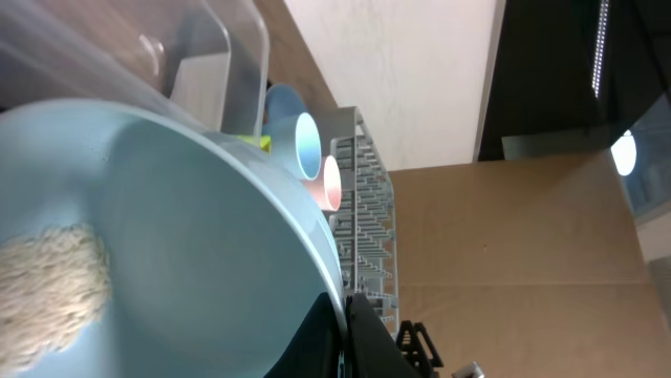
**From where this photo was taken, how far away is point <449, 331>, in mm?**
That's 1001 millimetres.

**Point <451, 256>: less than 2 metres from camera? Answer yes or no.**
yes

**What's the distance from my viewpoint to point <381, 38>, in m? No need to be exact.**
Roughly 0.65 metres.

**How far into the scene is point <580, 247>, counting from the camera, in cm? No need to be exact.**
Depth: 98 centimetres.

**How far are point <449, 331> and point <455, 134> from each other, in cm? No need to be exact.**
They're about 58 centimetres apart.

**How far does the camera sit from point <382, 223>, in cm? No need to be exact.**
It's 97 centimetres away.

